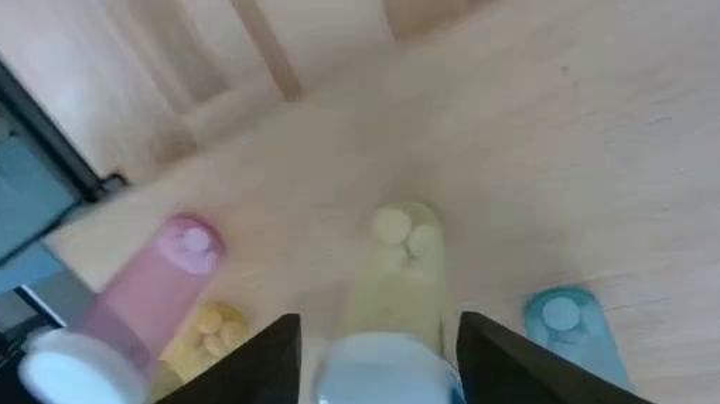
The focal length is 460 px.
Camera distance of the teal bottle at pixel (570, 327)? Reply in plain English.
By my estimate, the teal bottle at pixel (570, 327) is 5.1 in from the camera.
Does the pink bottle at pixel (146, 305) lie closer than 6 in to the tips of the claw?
yes
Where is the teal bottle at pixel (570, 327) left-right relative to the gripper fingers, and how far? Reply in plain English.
Measured left/right from the fingertips, the teal bottle at pixel (570, 327) sits 2.2 in to the right.
